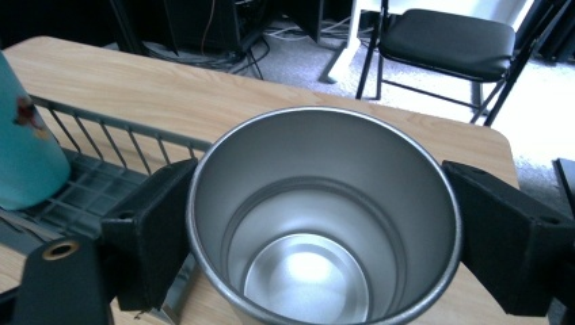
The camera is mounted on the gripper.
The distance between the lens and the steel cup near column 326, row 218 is 129 mm.
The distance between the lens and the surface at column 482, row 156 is 333 mm.
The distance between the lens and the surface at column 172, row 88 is 434 mm.
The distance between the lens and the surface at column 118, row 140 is 354 mm.
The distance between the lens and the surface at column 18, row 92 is 197 mm.
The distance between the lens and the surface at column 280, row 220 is 128 mm.
